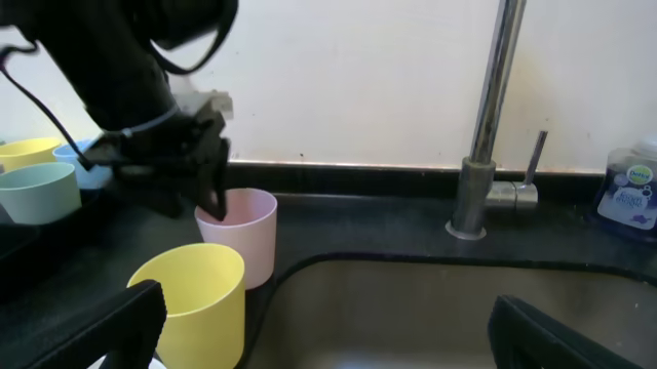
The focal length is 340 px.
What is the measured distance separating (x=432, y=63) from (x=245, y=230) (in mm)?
322

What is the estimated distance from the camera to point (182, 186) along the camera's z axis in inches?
10.41

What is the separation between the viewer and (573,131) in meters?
0.47

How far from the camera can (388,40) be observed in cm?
42.7

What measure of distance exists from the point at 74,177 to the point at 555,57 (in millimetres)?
612

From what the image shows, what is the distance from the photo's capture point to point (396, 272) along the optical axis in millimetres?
375

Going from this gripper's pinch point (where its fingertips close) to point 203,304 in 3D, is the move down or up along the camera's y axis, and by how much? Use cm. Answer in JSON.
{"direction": "down", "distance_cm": 6.0}

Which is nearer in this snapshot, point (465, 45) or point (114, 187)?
point (114, 187)

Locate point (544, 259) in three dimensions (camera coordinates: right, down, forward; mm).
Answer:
(243, 80, 372)

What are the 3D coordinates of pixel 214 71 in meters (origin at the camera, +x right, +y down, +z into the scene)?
(-0.155, -0.161, 0.462)

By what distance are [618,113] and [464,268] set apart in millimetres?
314

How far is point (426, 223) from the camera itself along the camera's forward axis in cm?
43.7

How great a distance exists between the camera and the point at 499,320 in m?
0.09

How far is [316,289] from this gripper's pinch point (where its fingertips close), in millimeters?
267

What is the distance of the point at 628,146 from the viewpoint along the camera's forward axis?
0.47 m

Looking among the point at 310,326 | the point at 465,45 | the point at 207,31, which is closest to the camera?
the point at 207,31

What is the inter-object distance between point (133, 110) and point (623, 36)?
54.7cm

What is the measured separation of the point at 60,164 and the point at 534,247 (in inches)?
22.72

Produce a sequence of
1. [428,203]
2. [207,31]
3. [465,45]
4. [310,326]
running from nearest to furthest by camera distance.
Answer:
[207,31] < [310,326] < [465,45] < [428,203]

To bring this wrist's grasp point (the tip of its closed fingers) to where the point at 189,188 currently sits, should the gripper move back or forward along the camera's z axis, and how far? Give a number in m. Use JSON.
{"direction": "forward", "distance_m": 0.169}

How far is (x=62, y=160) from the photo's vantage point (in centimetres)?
43.6

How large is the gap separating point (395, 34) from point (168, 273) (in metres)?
0.37

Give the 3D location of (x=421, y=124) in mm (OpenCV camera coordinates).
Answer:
(132, -88, 469)

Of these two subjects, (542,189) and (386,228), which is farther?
(542,189)

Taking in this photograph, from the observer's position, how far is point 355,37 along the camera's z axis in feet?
1.41

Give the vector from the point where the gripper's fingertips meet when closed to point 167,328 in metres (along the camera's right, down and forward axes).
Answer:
(-0.098, 0.052, 0.107)

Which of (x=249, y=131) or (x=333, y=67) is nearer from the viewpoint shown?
(x=333, y=67)
